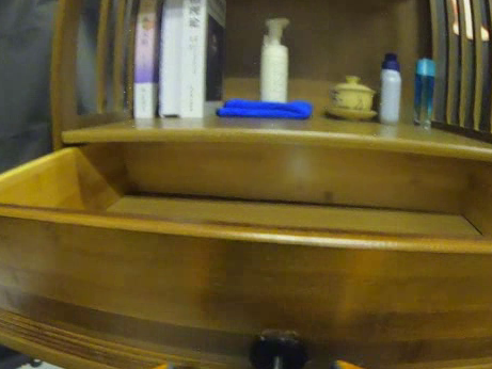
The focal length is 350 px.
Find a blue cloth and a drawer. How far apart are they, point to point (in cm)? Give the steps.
Blue cloth: at (265, 110), depth ≈ 49.6 cm
Drawer: at (297, 294), depth ≈ 14.0 cm
Gap across the image ≈ 22.6 cm
Depth gap = 49.6 − 14.0 = 35.6 cm
Distance = √(gap across the image² + depth gap²) = √(22.6² + 35.6²) = 42.2 cm
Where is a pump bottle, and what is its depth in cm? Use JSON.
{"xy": [273, 62], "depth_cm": 50.1}
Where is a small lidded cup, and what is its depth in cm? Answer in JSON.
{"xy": [351, 96], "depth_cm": 50.1}
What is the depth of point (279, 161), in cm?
42.6
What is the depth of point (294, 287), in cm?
13.8
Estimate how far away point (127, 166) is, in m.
0.45
